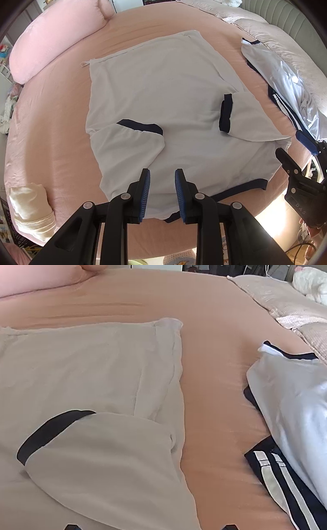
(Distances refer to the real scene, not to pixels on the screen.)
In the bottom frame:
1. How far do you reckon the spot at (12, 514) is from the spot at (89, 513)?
5.6 cm
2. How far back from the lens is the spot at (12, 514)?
13.2 cm
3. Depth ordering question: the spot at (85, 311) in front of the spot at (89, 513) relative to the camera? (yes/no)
no
